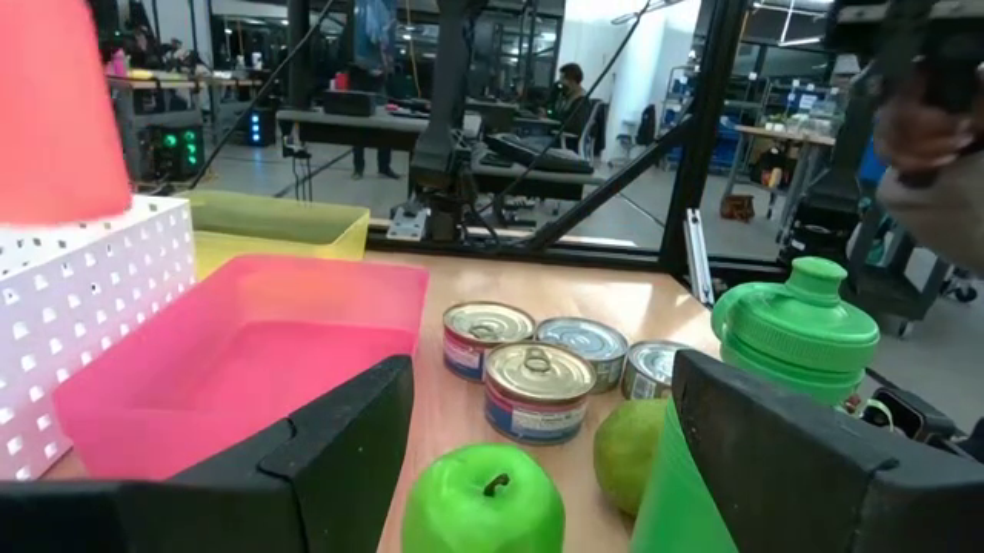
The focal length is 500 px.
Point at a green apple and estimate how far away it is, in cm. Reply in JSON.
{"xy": [483, 504], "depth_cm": 21.8}
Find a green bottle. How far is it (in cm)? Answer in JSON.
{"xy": [797, 337], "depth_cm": 17.1}
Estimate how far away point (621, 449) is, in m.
0.297
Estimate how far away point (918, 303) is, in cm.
259.0
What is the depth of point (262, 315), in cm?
49.1
